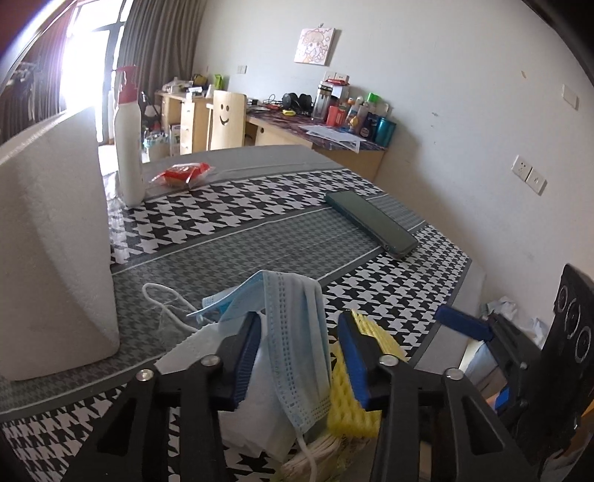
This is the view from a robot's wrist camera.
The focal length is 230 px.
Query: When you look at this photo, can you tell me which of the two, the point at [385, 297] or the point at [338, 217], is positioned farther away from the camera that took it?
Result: The point at [338, 217]
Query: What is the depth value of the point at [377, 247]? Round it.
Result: 31 centimetres
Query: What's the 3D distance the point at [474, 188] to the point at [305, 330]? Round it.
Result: 110 centimetres
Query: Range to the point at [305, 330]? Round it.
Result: 12 centimetres
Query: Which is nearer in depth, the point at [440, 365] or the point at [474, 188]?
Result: The point at [440, 365]
